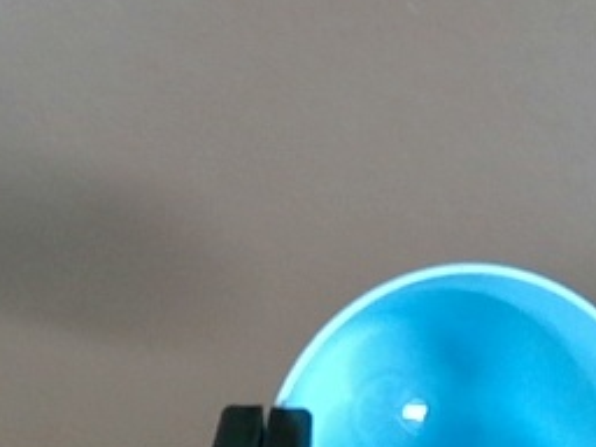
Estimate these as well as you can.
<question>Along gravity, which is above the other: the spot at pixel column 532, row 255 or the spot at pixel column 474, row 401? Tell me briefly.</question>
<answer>It's the spot at pixel column 474, row 401.</answer>
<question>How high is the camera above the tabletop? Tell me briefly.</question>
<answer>The camera is at 441 mm.</answer>
